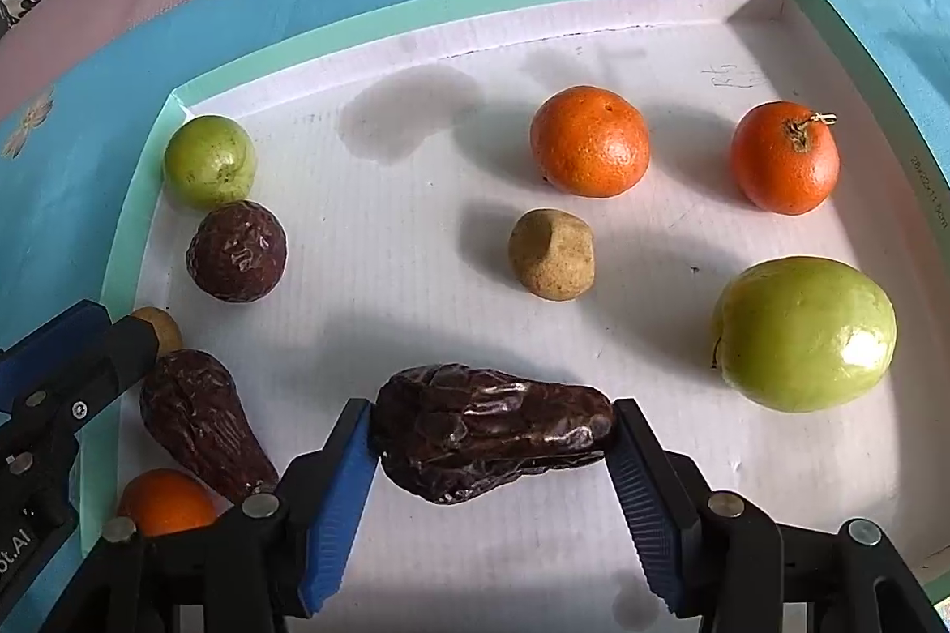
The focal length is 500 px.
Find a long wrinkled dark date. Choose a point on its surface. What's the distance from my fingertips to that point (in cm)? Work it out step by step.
Where the fingertips would meet: pixel (492, 419), depth: about 12.9 cm
Long wrinkled dark date: pixel (492, 437), depth: about 9.9 cm
Ahead = object depth - fingertip depth = 9.9 - 12.9 = -3.0 cm
Right of the fingertips: about 0.0 cm
Down from the fingertips: about -0.5 cm
Distance = sqrt(ahead^2 + right^2 + down^2) = sqrt((-3.0)^2 + 0.0^2 + (-0.5)^2) = 3.0 cm
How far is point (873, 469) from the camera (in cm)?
10.4
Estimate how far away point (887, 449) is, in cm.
10.5
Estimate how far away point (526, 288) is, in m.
0.135
